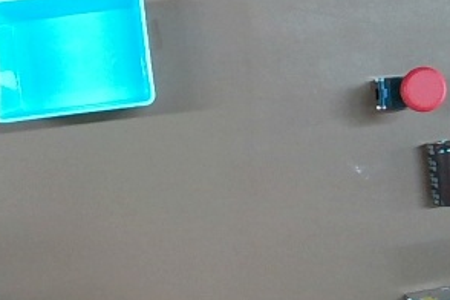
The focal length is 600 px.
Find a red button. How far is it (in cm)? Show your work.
Pixel: (423, 84)
Opposite edges: (400, 88), (446, 88)
Size in pixels = 446 - 400 = 46 px
True size ≈ 3.8 cm
Distance from the camera = focal length × true size / size in pixels = 600 × 3.8 / 46 = 49.6 cm
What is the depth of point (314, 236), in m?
0.587
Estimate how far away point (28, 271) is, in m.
0.599
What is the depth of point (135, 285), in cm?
59.6
